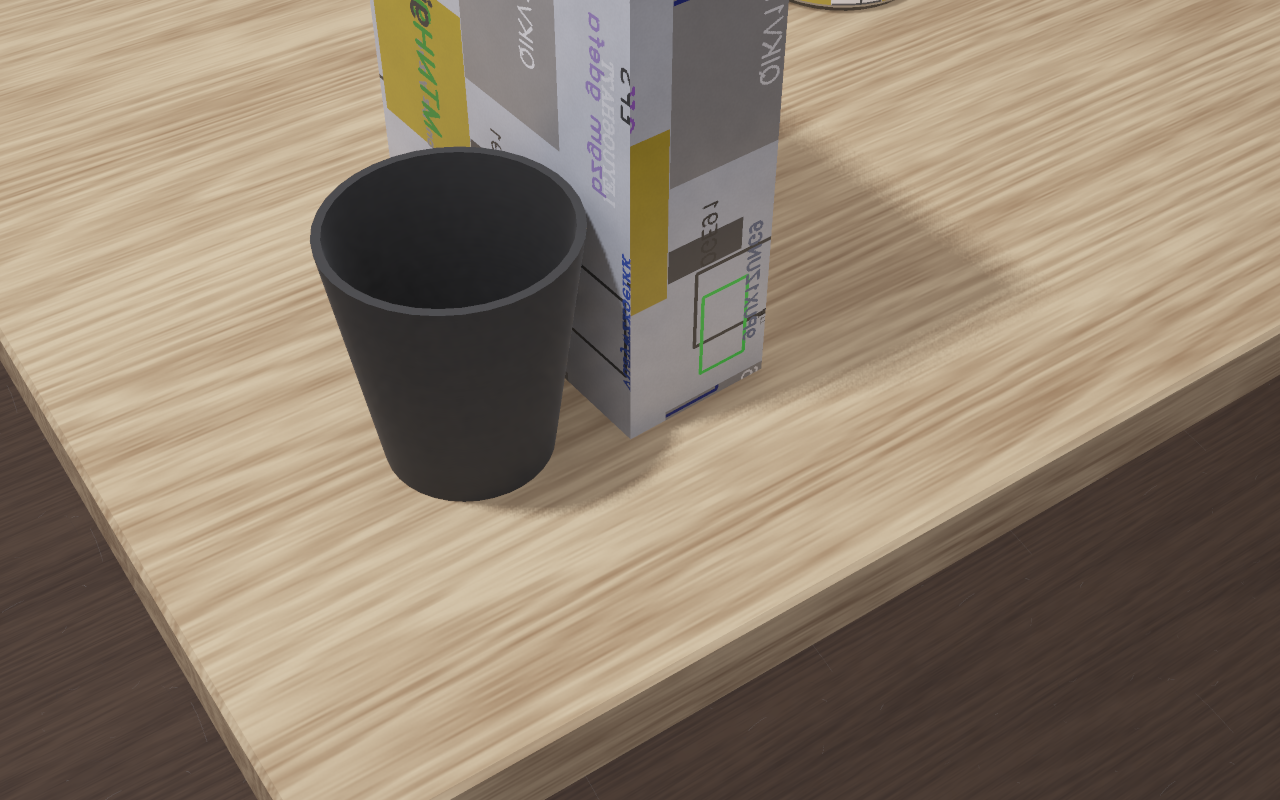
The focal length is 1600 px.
The cup near <466, 365> appears at a camera distance of 459 millimetres.
The surface at <870, 721> appears at a camera distance of 1480 millimetres.
The surface at <850, 614> appears at a camera distance of 509 millimetres.
The surface at <41, 308> appears at a camera distance of 580 millimetres.
The surface at <38, 65> appears at a camera distance of 698 millimetres.
